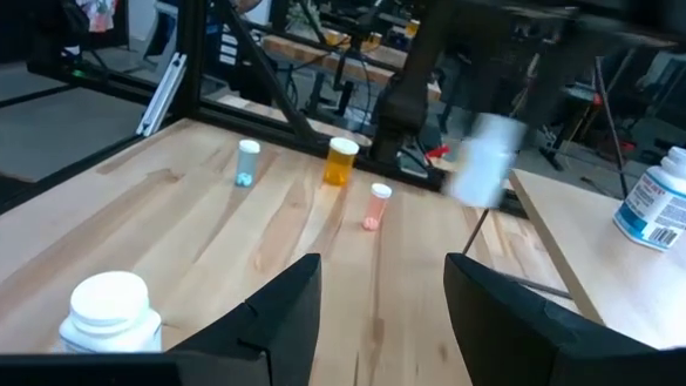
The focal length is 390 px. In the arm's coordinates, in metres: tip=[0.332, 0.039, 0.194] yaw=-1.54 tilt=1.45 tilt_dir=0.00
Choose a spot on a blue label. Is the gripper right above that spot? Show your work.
Blue label: at (659, 196)
Going straight down, the gripper lands: below the image
Offset right in the image ≈ 0.258 m
Offset up in the image ≈ 0.205 m
Image right, in the arm's axes = (cos(yaw), sin(yaw)) = (cos(-1.54), sin(-1.54)) = (0.031, -1.000)
Image up, in the arm's axes = (-sin(yaw), cos(yaw)) = (1.000, 0.031)
Move = offset right × image right + offset up × image up = 0.258 × (0.031, -1.000) + 0.205 × (1.000, 0.031) = (0.213, -0.252) m
Target = tip + move = (0.332, 0.039) + (0.213, -0.252) = (0.545, -0.213) m
Length of the move = √(0.213² + (-0.252)²) = 0.330 m
Lined up (within 0.02 m)? 0.330 ≥ 0.02, so no
